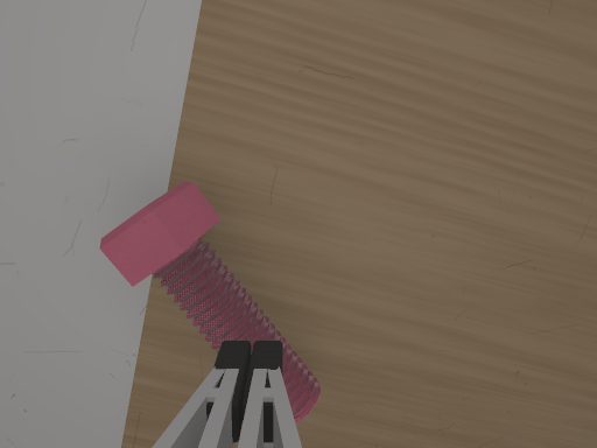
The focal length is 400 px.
Q1. How far into the scene is the point at (508, 428), counting from the camera? Answer in a sentence.
A1. The point at (508, 428) is at a depth of 15.9cm.

Q2. Tell me the distance between the bolt at pixel (201, 280) and the point at (14, 415). Answer in a sentence.
A2. The vector from the bolt at pixel (201, 280) to the point at (14, 415) has a length of 10.7cm.

Q3. Estimate the true distance between the point at (398, 355) and the point at (508, 428). Answer in a sentence.
A3. The 3D distance between the point at (398, 355) and the point at (508, 428) comes to 5.7cm.

Q4. What's the depth to the point at (458, 280)? Answer in a sentence.
A4. From where the picture was taken, the point at (458, 280) is about 14.3cm away.

Q5. What's the distance to the point at (58, 196) from the camera position? Answer in a sentence.
A5. The depth of the point at (58, 196) is 13.5cm.

